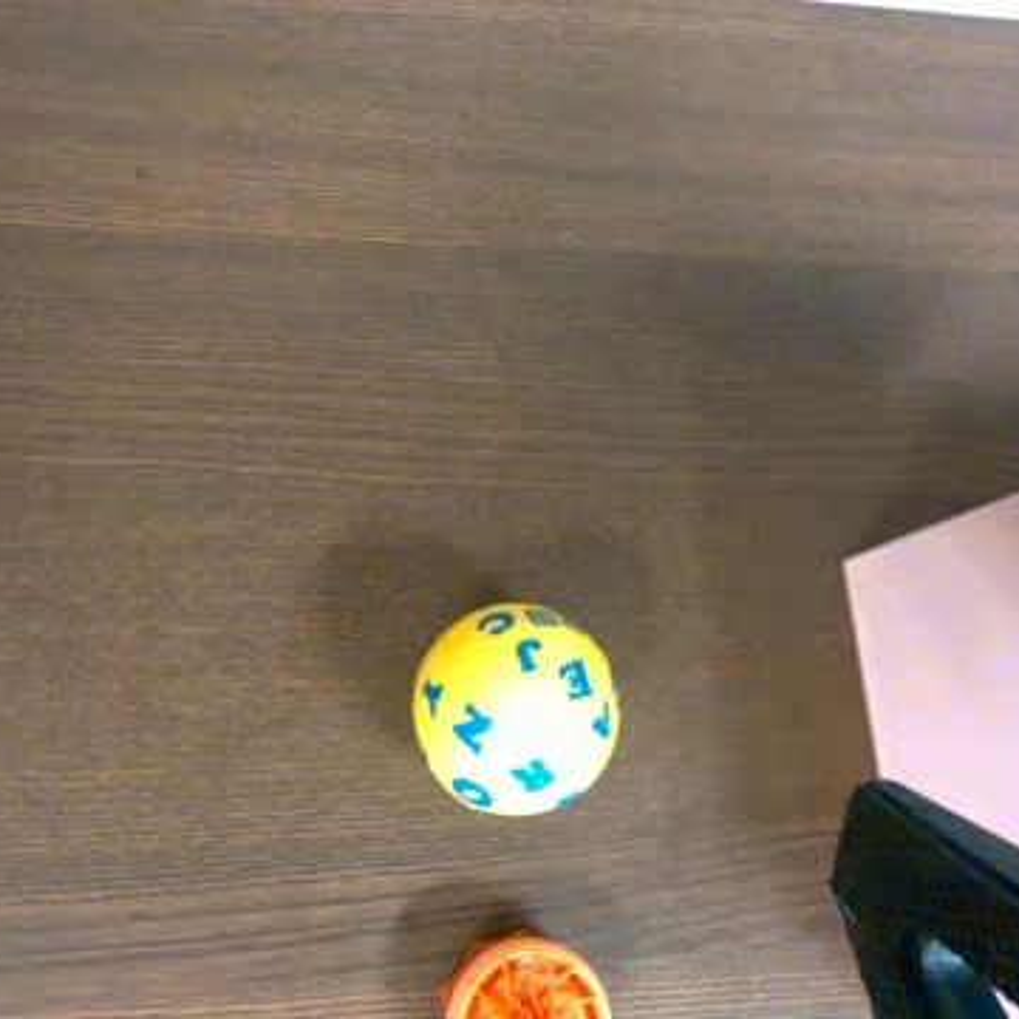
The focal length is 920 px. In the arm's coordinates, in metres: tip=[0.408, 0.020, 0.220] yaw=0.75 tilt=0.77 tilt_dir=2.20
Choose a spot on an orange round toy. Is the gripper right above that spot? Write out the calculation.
Orange round toy: pixel (525, 977)
Where the gripper would land: (328, 811)
Offset right in the image ≈ 0.063 m
Offset up in the image ≈ -0.049 m
Image right, in the arm's axes = (cos(yaw), sin(yaw)) = (cos(0.75), sin(0.75)) = (0.732, 0.682)
Image up, in the arm's axes = (-sin(yaw), cos(yaw)) = (-0.682, 0.732)
Move = offset right × image right + offset up × image up = 0.063 × (0.732, 0.682) + (-0.049) × (-0.682, 0.732) = (0.080, 0.007) m
Goal = tip + move = (0.408, 0.020) + (0.080, 0.007) = (0.488, 0.027) m
Length of the move = √(0.080² + 0.007²) = 0.080 m
Lined up (within 0.02 m)? 0.080 ≥ 0.02, so no
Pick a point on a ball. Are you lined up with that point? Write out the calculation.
Ball: pixel (516, 711)
Where the gripper would land: (328, 811)
Offset right in the image ≈ 0.053 m
Offset up in the image ≈ 0.029 m
Image right, in the arm's axes = (cos(yaw), sin(yaw)) = (cos(0.75), sin(0.75)) = (0.732, 0.682)
Image up, in the arm's axes = (-sin(yaw), cos(yaw)) = (-0.682, 0.732)
Move = offset right × image right + offset up × image up = 0.053 × (0.732, 0.682) + 0.029 × (-0.682, 0.732) = (0.019, 0.057) m
Goal = tip + move = (0.408, 0.020) + (0.019, 0.057) = (0.427, 0.077) m
Length of the move = √(0.019² + 0.057²) = 0.060 m
Lined up (within 0.02 m)? 0.060 ≥ 0.02, so no
